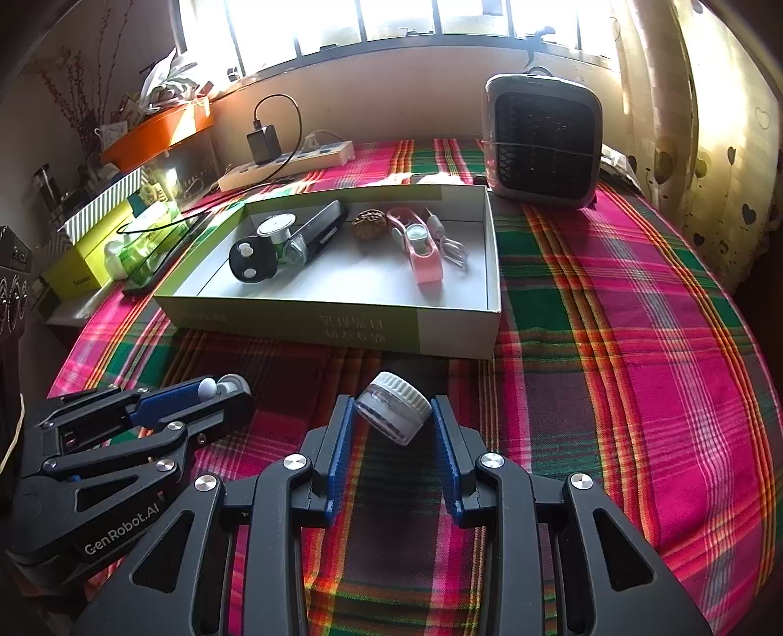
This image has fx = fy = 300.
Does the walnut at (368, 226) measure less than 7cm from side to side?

yes

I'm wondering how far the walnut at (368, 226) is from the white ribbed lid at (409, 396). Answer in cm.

A string stretched from the white ribbed lid at (409, 396) to the walnut at (368, 226) would measure 15.6cm.

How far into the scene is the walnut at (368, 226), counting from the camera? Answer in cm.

The depth of the walnut at (368, 226) is 22.3cm.

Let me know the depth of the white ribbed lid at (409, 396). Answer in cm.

Looking through the camera, the white ribbed lid at (409, 396) is about 10.9cm away.

